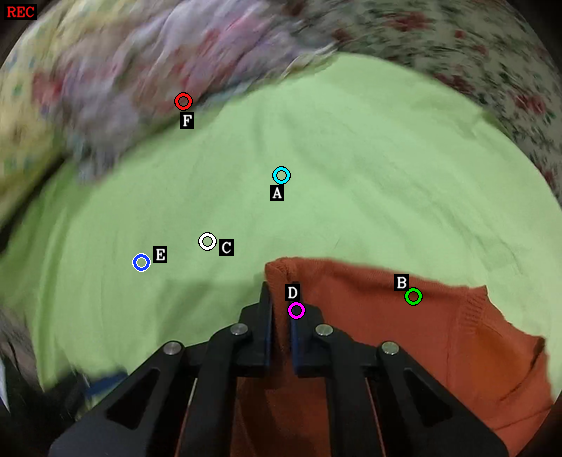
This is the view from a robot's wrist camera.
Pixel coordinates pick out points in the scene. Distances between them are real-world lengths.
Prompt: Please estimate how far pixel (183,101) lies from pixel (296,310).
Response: About 10.3 in.

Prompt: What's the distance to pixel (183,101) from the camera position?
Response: 8.4 in from the camera.

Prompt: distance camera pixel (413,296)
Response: Its depth is about 4.5 in.

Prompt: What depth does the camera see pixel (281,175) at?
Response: I'd say 6.5 in.

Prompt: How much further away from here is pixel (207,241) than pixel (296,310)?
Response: Pixel (207,241) sits 2.5 in further back.

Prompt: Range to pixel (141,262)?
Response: 6.3 in or so.

